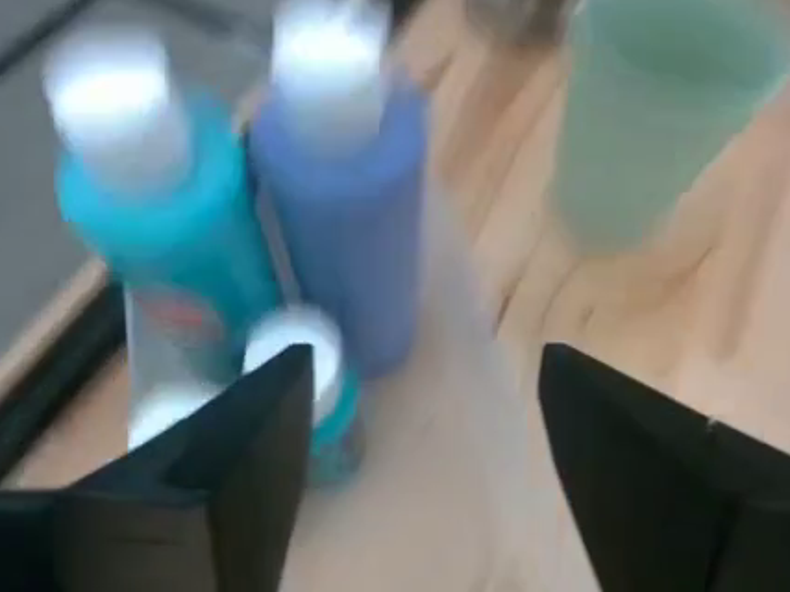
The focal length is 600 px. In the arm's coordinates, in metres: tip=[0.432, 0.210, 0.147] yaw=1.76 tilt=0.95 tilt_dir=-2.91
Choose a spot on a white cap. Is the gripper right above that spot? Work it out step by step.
White cap: at (117, 111)
Going straight down, the gripper lands at: (431, 530)
Error right in the image ≈ -0.067 m
Error up in the image ≈ 0.055 m
Image right, in the arm's axes = (cos(yaw), sin(yaw)) = (cos(1.76), sin(1.76)) = (-0.188, 0.982)
Image up, in the arm's axes = (-sin(yaw), cos(yaw)) = (-0.982, -0.188)
Move = error right × image right + error up × image up = -0.067 × (-0.188, 0.982) + 0.055 × (-0.982, -0.188) = (-0.041, -0.076) m
Goal = tip + move = (0.432, 0.210) + (-0.041, -0.076) = (0.391, 0.134) m
Length of the move = √((-0.041)² + (-0.076)²) = 0.086 m
Lined up (within 0.02 m)? 0.086 ≥ 0.02, so no
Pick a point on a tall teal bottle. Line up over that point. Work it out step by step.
Tall teal bottle: at (154, 197)
Going straight down, the gripper lands at: (431, 530)
Error right in the image ≈ -0.067 m
Error up in the image ≈ 0.052 m
Image right, in the arm's axes = (cos(yaw), sin(yaw)) = (cos(1.76), sin(1.76)) = (-0.188, 0.982)
Image up, in the arm's axes = (-sin(yaw), cos(yaw)) = (-0.982, -0.188)
Move = error right × image right + error up × image up = -0.067 × (-0.188, 0.982) + 0.052 × (-0.982, -0.188) = (-0.038, -0.076) m
Goal = tip + move = (0.432, 0.210) + (-0.038, -0.076) = (0.394, 0.134) m
Length of the move = √((-0.038)² + (-0.076)²) = 0.085 m
Lined up to begin with (within 0.02 m)? 0.085 ≥ 0.02, so no
